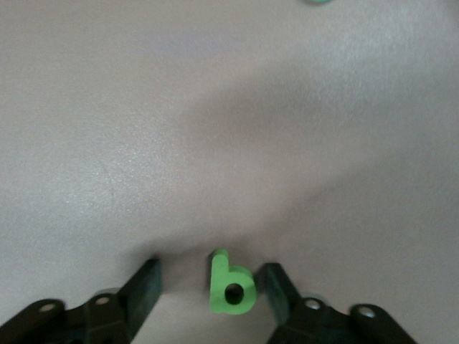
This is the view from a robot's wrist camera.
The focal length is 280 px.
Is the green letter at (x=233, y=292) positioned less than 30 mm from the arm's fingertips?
yes
